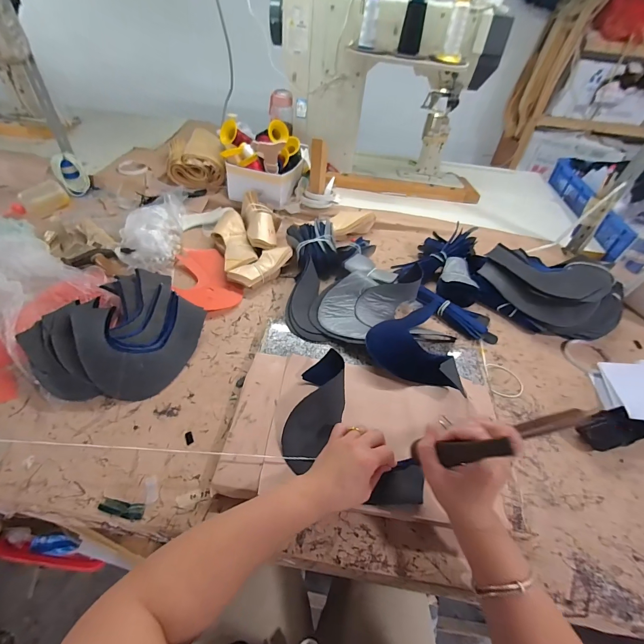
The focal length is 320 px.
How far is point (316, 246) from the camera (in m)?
0.696
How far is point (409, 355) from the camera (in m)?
0.527
